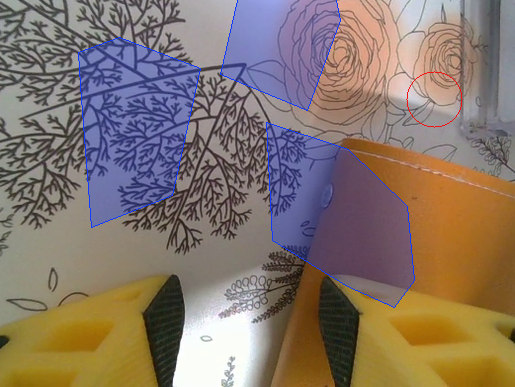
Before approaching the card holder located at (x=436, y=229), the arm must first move 4 centimetres to the right and 2 centimetres up.
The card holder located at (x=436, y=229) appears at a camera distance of 9 centimetres.
